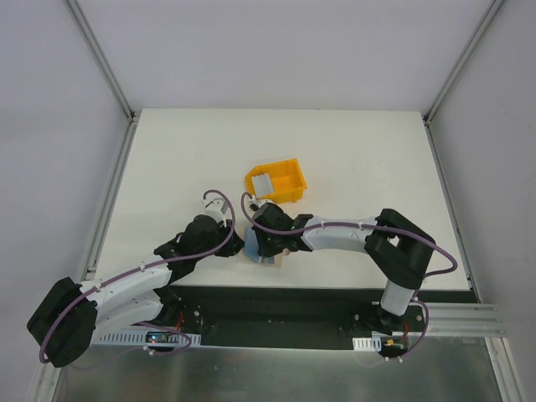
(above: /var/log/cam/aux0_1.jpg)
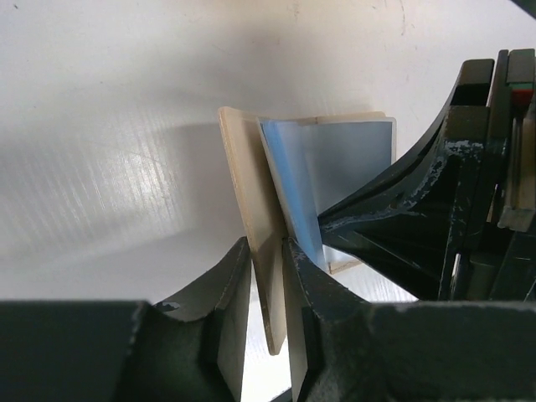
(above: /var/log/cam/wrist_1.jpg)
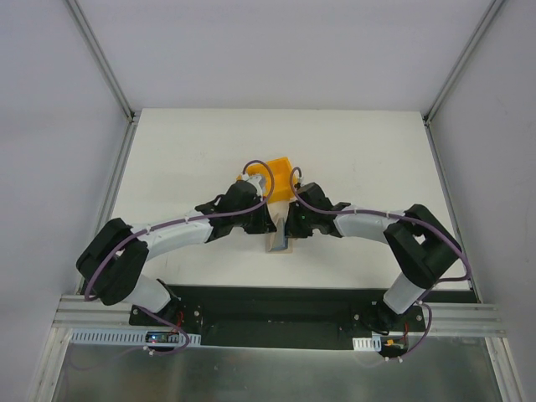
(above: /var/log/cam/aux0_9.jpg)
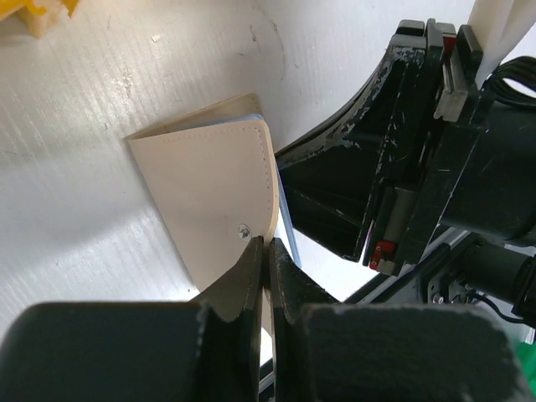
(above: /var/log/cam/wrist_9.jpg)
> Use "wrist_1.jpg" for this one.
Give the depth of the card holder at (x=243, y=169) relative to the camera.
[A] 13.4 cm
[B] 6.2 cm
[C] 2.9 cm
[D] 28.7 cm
A
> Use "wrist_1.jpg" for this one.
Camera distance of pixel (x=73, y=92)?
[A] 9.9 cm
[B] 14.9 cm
B
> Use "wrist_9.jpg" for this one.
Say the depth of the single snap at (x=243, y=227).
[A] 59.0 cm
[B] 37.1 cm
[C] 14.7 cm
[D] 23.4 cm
C
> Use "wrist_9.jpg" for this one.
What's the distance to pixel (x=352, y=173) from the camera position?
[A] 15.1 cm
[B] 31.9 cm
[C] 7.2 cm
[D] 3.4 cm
A
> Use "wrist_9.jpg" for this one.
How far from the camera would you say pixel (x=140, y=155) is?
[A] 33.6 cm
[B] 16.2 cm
B
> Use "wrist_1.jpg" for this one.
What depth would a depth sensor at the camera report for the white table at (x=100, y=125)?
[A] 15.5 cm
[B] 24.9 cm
A
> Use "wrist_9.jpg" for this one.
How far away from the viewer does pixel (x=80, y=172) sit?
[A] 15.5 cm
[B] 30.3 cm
A
